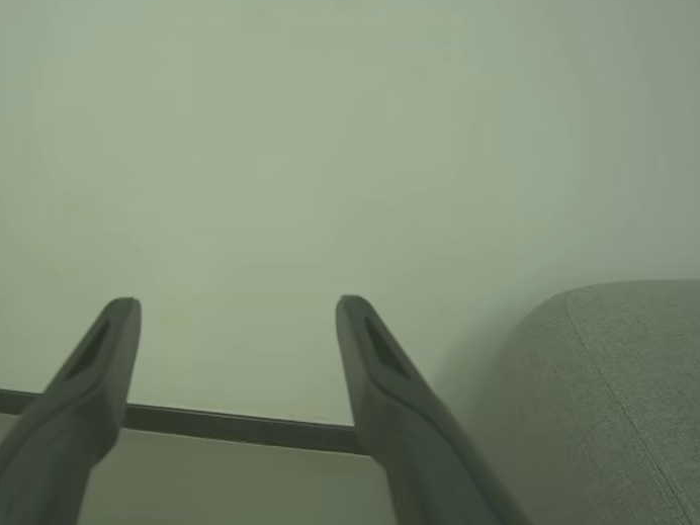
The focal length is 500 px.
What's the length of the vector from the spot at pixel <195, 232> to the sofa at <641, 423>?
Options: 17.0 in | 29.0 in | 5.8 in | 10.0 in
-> 17.0 in
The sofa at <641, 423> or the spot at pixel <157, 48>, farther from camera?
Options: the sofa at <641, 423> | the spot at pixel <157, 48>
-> the spot at pixel <157, 48>
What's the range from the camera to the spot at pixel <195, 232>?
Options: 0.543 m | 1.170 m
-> 0.543 m
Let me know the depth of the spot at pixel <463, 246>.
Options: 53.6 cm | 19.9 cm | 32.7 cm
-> 53.6 cm
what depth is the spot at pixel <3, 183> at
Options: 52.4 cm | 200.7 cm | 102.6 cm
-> 52.4 cm
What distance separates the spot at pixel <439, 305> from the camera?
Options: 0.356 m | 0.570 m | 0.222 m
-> 0.570 m
